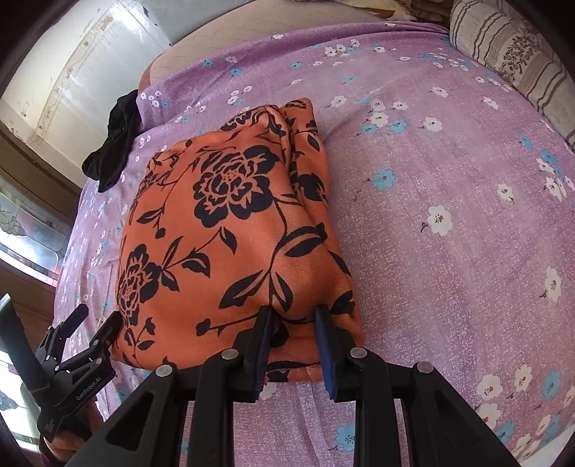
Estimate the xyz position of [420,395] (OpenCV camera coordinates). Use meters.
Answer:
(0.042, 0.046, 0.051)

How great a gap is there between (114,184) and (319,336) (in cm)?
64.1

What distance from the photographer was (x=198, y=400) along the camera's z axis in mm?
51

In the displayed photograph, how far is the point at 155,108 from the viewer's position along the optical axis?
41.9cm

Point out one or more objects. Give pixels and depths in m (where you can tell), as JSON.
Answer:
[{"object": "purple flowered bedsheet", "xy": [431, 172], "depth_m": 0.145}, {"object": "striped pillow", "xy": [510, 50]}, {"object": "crumpled black garment", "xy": [115, 143], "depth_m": 0.434}]

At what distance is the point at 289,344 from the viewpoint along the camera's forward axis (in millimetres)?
113

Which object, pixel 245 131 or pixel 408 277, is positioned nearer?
pixel 408 277

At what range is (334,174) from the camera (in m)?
0.182

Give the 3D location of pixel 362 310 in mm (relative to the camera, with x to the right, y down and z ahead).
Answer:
(44, 36, 128)

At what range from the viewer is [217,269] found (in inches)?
5.02

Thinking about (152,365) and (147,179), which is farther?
(147,179)

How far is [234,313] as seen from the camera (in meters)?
0.116

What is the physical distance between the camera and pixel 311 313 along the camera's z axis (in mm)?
112

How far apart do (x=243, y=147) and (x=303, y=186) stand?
66mm

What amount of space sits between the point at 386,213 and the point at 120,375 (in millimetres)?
330

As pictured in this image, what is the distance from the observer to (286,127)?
0.553 feet

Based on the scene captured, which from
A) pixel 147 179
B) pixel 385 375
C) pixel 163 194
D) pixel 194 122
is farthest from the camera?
pixel 194 122

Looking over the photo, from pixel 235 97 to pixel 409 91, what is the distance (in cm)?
31.0
